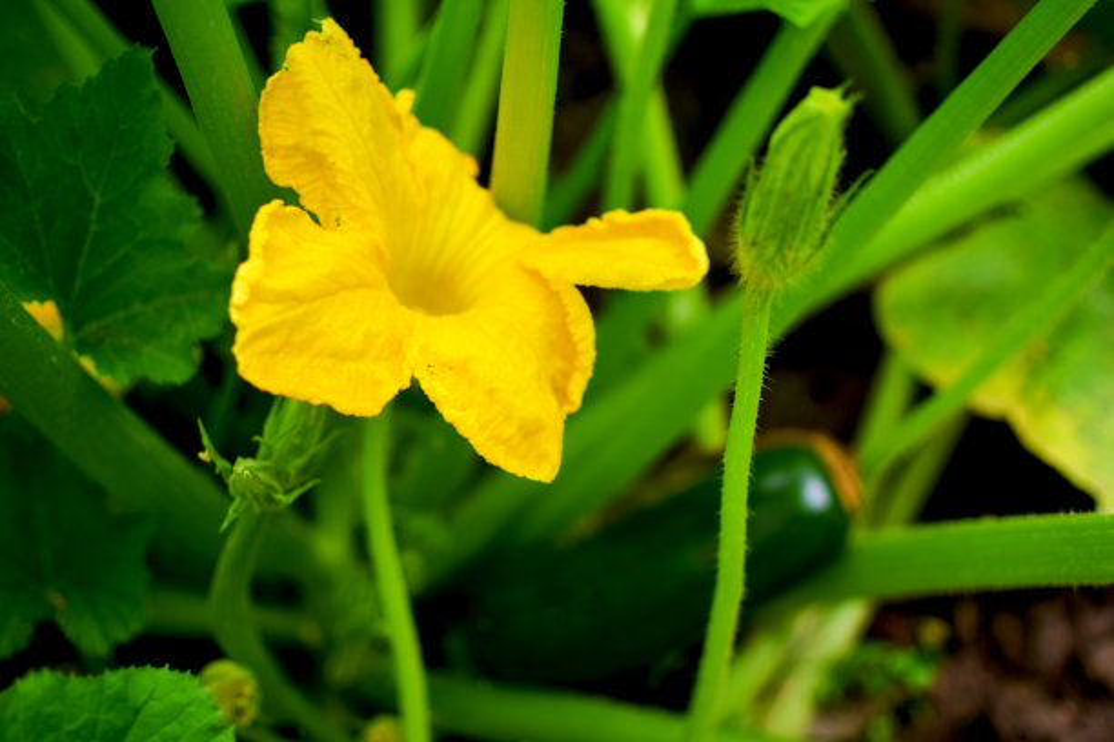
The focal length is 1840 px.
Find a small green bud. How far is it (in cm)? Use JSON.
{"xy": [792, 193], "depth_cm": 46.5}
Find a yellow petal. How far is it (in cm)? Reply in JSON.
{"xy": [335, 133], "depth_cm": 49.3}
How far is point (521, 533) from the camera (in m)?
0.706
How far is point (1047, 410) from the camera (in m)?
0.723
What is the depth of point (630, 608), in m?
0.661
